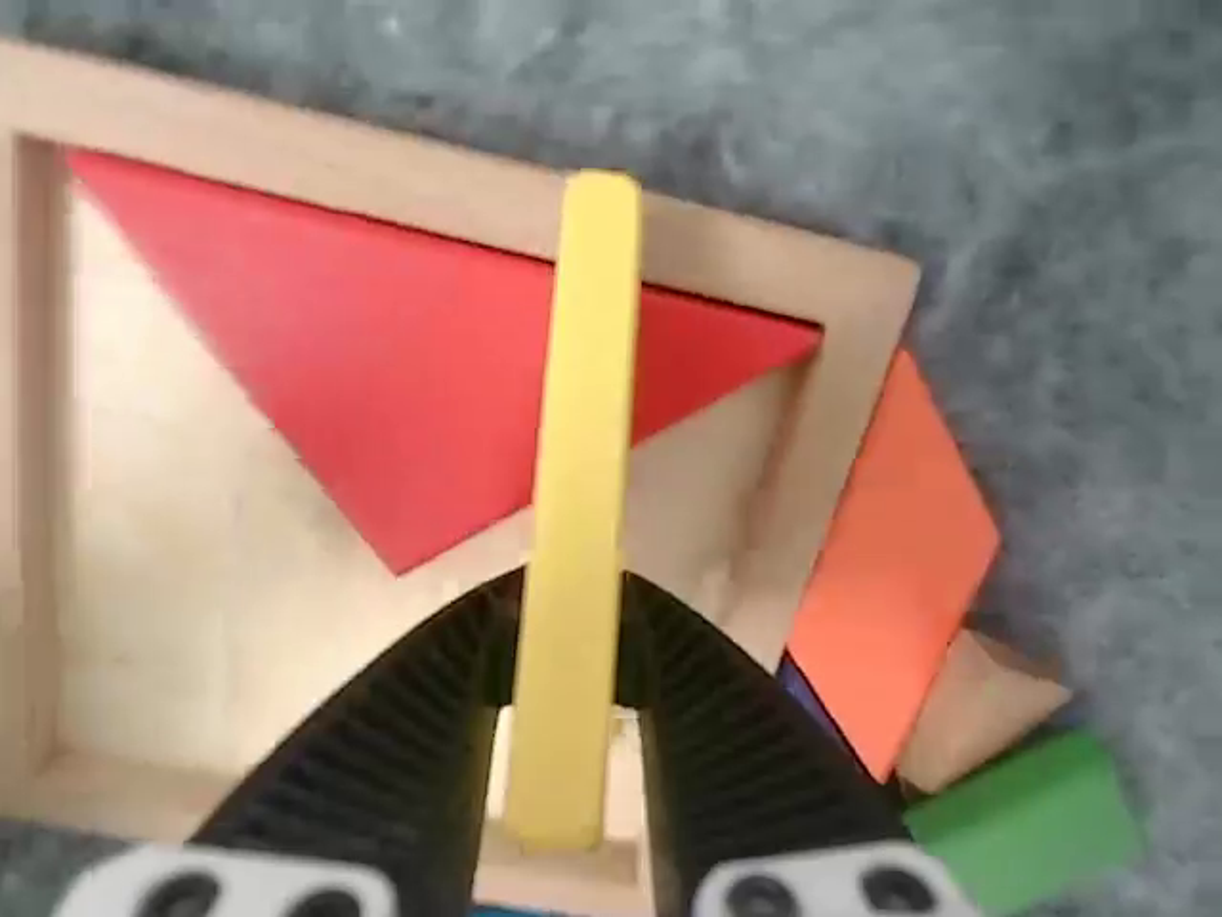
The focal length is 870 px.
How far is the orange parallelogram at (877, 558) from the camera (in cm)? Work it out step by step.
True span ≈ 2.3 cm
Opposite edges: (827, 539), (972, 595)
Span in the image = √((972 - 827)² + (595 - 539)²) = 155 px
Depth = focal length × true span / span in the image = 870 × 2.3 / 155 = 12.9 cm
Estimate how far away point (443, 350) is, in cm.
11.7
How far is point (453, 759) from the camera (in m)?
0.089
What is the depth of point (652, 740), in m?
0.095
